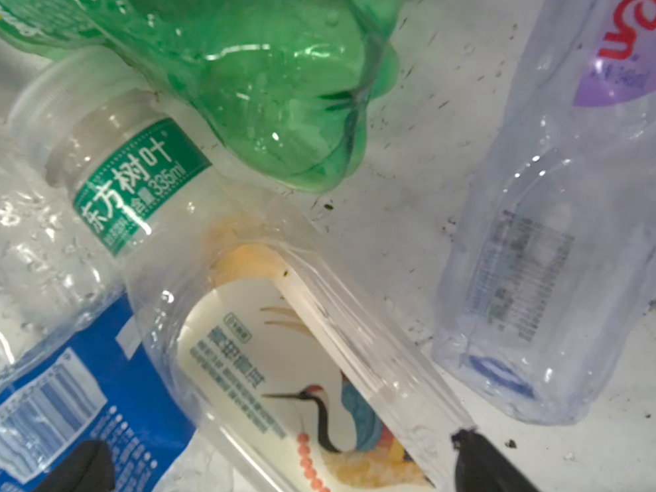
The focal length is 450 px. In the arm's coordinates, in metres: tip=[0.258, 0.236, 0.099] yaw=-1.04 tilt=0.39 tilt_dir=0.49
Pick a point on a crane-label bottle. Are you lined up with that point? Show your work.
Crane-label bottle: pixel (269, 343)
Going straight down, the gripper lands at: (271, 412)
Error right in the image ~ -0.001 m
Error up in the image ~ 0.017 m
Image right, in the arm's axes = (cos(yaw), sin(yaw)) = (cos(-1.04), sin(-1.04)) = (0.506, -0.862)
Image up, in the arm's axes = (-sin(yaw), cos(yaw)) = (0.862, 0.506)
Move = error right * image right + error up * image up = -0.001 * (0.506, -0.862) + 0.017 * (0.862, 0.506) = (0.014, 0.009) m
Target = tip + move = (0.258, 0.236) + (0.014, 0.009) = (0.272, 0.245) m
Length of the move = sqrt(0.014**2 + 0.009**2) = 0.017 m
Lined up (within 0.02 m)? 0.017 < 0.02, so yes
